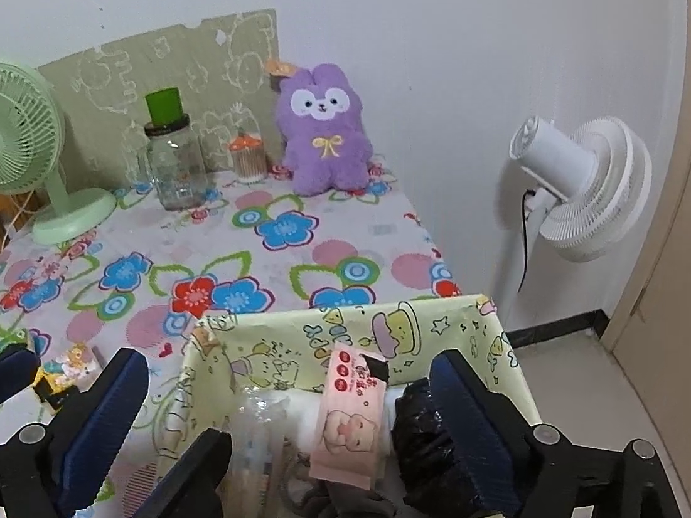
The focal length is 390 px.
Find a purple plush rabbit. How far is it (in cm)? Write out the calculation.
Pixel: (317, 114)
Edge pixels: (285, 136), (361, 123)
Size in the image = sqrt((361 - 285)^2 + (136 - 123)^2) = 77 px
Actual size: about 11.8 cm
Distance = focal length * actual size / size in the image = 390 * 11.8 / 77 = 59.8 cm
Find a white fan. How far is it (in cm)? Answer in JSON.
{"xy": [592, 174], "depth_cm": 50.2}
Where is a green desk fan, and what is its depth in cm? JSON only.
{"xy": [3, 114], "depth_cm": 39.5}
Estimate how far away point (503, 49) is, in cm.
57.5
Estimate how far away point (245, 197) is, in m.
0.595
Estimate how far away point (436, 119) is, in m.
0.659
